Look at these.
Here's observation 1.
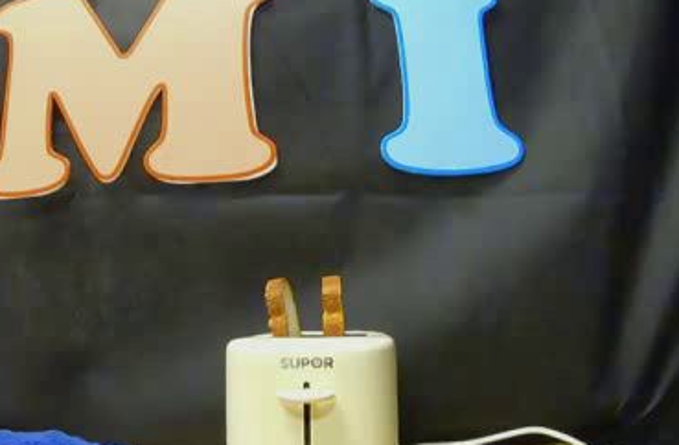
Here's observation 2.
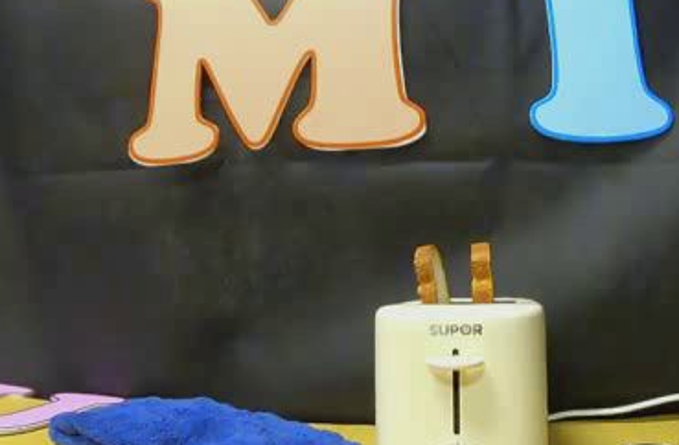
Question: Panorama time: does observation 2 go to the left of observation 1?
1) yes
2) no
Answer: 1)

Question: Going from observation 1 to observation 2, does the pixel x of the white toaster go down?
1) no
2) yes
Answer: 1)

